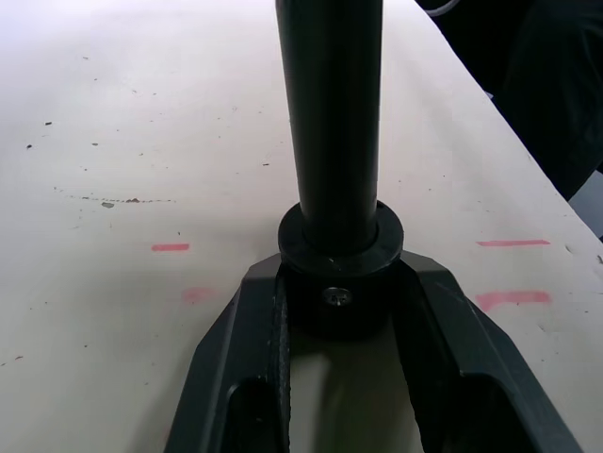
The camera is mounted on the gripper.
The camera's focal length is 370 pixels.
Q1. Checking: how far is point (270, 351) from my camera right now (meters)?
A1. 0.061 meters.

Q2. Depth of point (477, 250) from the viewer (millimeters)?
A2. 117 millimeters.

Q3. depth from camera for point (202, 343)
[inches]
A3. 2.6 inches.

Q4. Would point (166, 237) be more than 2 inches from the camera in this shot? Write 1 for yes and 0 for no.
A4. 1

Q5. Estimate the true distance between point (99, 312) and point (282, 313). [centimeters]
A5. 5.8 centimeters.

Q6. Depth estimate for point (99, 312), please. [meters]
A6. 0.098 meters.

